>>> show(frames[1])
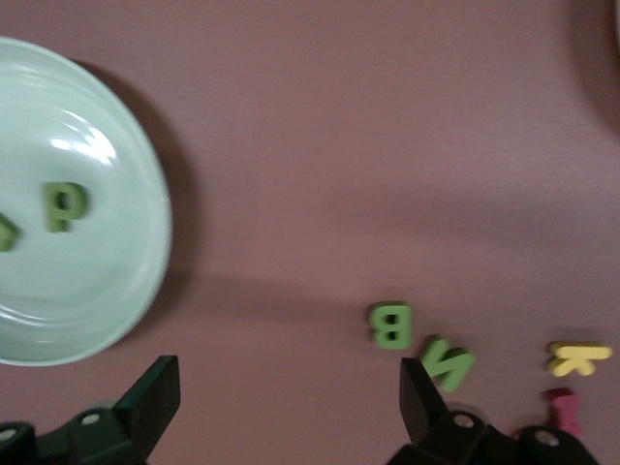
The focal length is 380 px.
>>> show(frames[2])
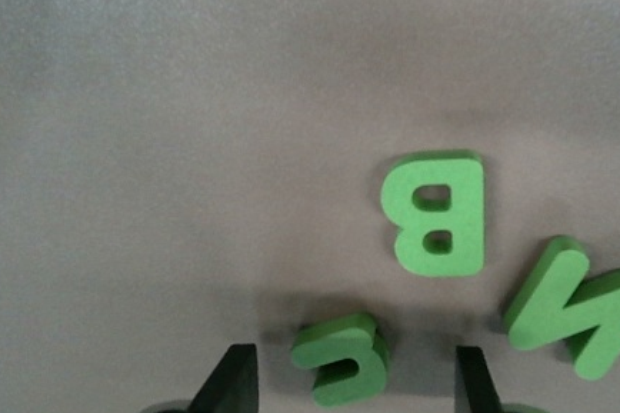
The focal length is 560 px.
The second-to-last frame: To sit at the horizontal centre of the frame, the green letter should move right.
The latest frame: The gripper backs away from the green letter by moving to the left.
